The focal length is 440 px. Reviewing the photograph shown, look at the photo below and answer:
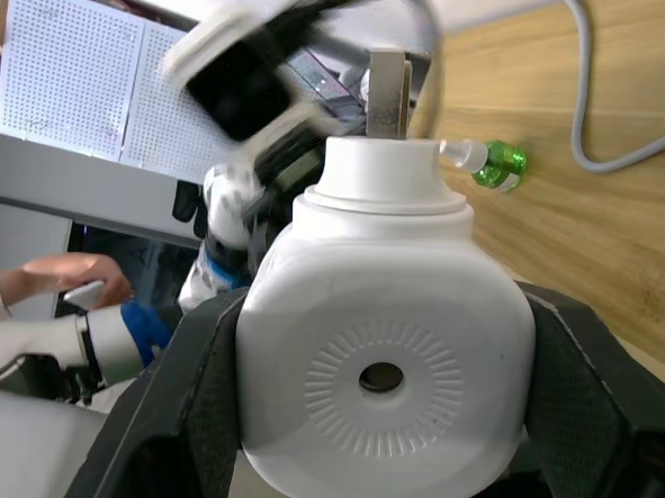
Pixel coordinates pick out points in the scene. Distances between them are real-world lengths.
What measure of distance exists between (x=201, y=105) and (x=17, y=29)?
4.514 feet

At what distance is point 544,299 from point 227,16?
17.3 centimetres

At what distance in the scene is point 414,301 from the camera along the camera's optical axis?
0.248ft

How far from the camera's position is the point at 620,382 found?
6.0 cm

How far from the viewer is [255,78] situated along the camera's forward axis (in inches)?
7.83

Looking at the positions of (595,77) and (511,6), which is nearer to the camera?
(595,77)

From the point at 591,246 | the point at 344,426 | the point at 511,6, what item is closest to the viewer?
the point at 344,426

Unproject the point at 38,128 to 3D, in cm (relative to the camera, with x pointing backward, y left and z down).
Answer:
(-128.3, 85.2, -34.9)

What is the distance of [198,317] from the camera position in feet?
0.265

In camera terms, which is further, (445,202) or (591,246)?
(591,246)

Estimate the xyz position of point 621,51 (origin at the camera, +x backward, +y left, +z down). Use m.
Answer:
(-0.324, -0.215, -0.147)

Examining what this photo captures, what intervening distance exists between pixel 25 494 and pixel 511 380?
25.2 cm

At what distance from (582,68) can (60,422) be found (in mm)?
447

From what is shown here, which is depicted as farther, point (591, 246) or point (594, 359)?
point (591, 246)

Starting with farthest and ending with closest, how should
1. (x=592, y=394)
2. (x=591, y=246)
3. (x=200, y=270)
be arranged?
(x=200, y=270), (x=591, y=246), (x=592, y=394)

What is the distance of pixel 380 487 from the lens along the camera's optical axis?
3.43 inches

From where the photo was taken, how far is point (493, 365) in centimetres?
7.9

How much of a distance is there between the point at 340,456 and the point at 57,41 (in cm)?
149.5

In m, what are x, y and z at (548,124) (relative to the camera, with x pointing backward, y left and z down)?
(-0.378, -0.186, -0.107)

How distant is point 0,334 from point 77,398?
3.04 inches

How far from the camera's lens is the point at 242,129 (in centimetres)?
20.7

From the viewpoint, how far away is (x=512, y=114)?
429 mm

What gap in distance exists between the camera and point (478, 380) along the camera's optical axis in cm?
8.0
